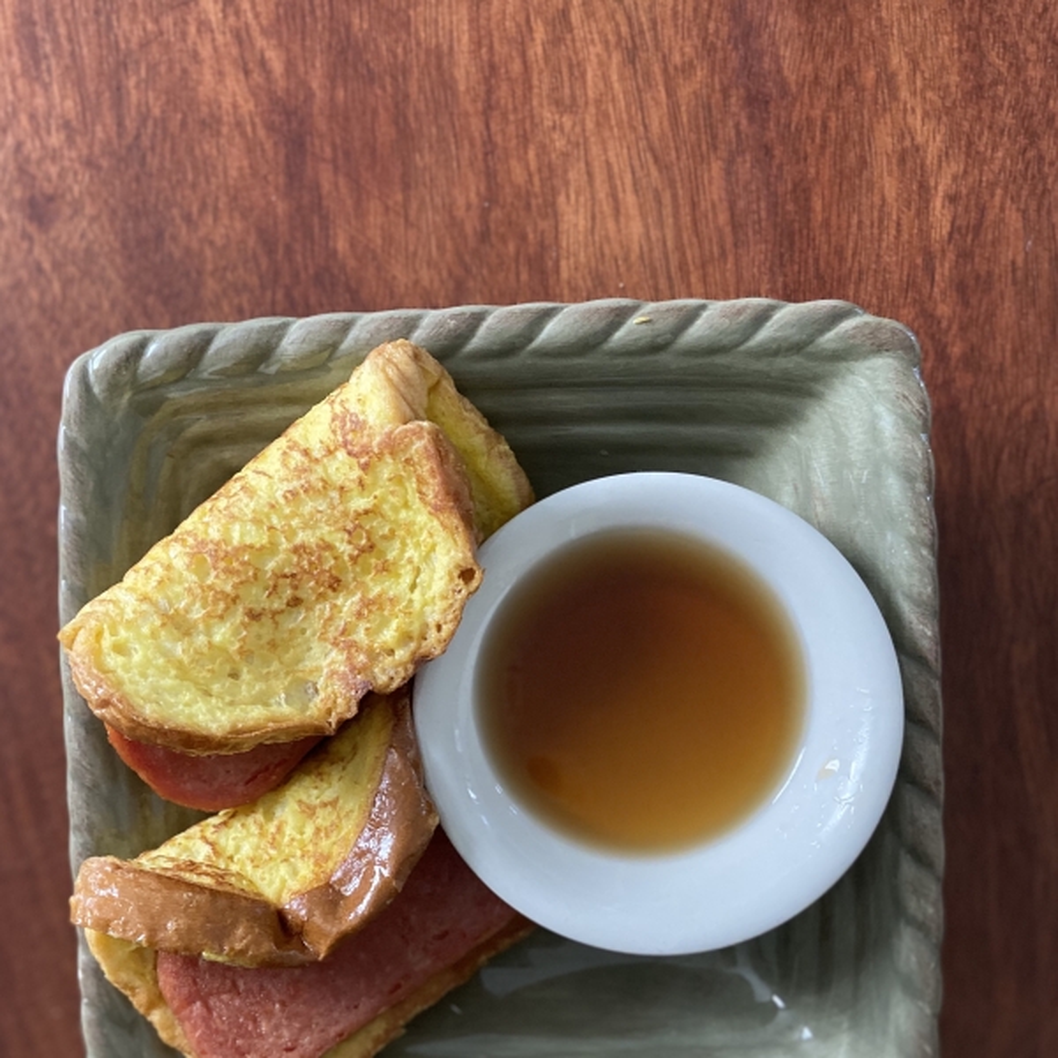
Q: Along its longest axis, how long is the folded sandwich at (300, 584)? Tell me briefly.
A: 9.4 cm.
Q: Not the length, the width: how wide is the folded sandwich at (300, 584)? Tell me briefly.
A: I'd put it at 5.0 cm.
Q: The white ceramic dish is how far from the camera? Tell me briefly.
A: Approximately 28.7 cm.
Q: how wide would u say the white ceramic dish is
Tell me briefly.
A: My estimate is 9.4 cm.
